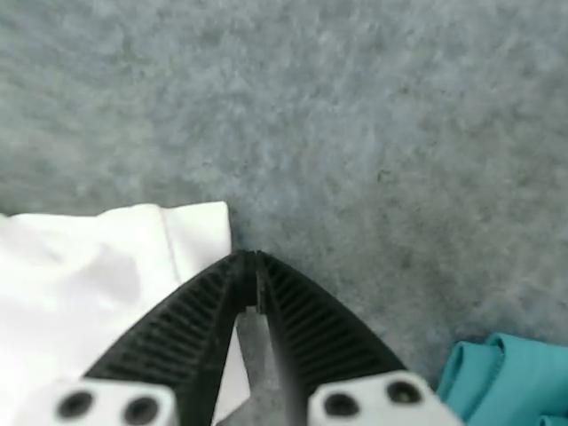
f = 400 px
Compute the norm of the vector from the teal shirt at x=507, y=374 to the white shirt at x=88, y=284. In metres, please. The distance is about 0.133 meters.
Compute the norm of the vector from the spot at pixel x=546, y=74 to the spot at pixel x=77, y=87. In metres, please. The distance is about 0.127 meters.
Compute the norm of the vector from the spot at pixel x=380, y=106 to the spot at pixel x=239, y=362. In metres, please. The distance is about 0.093 meters.
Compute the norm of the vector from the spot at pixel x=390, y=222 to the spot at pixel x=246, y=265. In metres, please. The distance is about 0.046 meters.
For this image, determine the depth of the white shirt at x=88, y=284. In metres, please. Around 0.118 meters.
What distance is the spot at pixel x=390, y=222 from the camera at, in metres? I'd say 0.123 meters.
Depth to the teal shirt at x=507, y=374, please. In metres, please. Looks like 0.129 meters.
